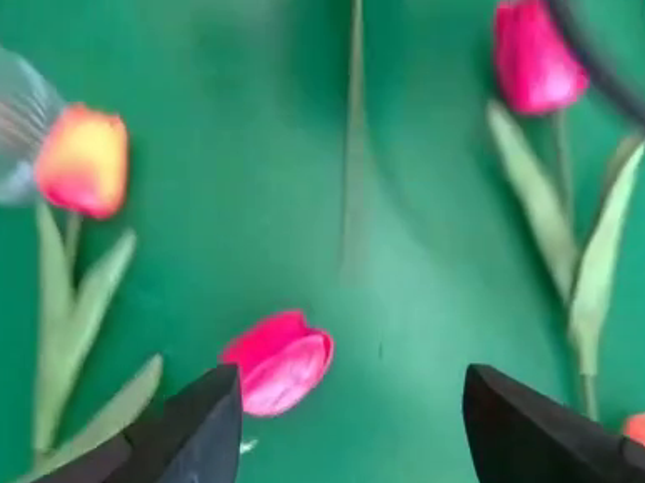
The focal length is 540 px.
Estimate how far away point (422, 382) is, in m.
0.25
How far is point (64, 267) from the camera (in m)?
0.26
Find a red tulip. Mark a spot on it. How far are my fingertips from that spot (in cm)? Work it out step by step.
Where the fingertips would meet: at (355, 390), depth ≈ 10.9 cm
Red tulip: at (275, 362), depth ≈ 22.3 cm
Forward = object depth - fingertip depth = 22.3 - 10.9 = 11.4 cm
Right of the fingertips ≈ -2.2 cm
Down from the fingertips ≈ 0.8 cm
Straight-line distance = √(forward² + right² + down²) = √(11.4² + (-2.2)² + 0.8²) = 11.6 cm
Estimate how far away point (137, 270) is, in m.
0.26
